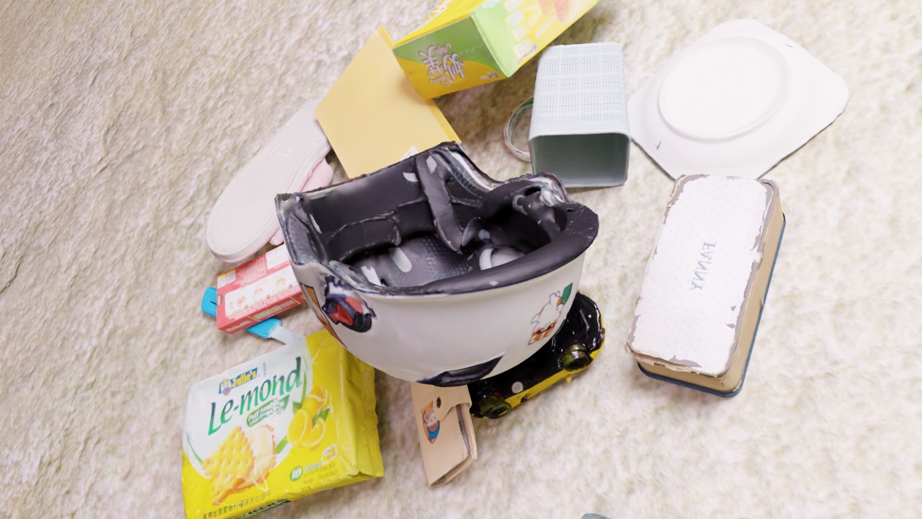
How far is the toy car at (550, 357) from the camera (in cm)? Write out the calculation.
Edge pixels: (476, 417), (600, 312)
Physical span ≈ 14.5 cm
Span in pixels = √((600 − 476)² + (417 − 312)²) = 162 px
Focal length ≈ 660 px
Distance from the camera = focal length × physical span ÷ span in pixels = 660 × 14.5 ÷ 162 = 59.1 cm
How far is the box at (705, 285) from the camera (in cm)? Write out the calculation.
Edge pixels: (733, 176), (677, 384)
Physical span ≈ 17.3 cm
Span in pixels = √((733 − 677)² + (384 − 176)²) = 215 px
Distance from the camera = focal length × physical span ÷ span in pixels = 660 × 17.3 ÷ 215 = 53.1 cm
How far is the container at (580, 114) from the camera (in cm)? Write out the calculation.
Edge pixels: (579, 44), (579, 188)
Physical span ≈ 13.8 cm
Span in pixels = 188 − 44 = 144 px
Distance from the camera = focal length × physical span ÷ span in pixels = 660 × 13.8 ÷ 144 = 63.2 cm
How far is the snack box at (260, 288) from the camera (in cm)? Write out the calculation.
Edge pixels: (216, 321), (299, 284)
Physical span ≈ 10.8 cm
Span in pixels = √((299 − 216)² + (321 − 284)²) = 91 px
Distance from the camera = focal length × physical span ÷ span in pixels = 660 × 10.8 ÷ 91 = 78.3 cm
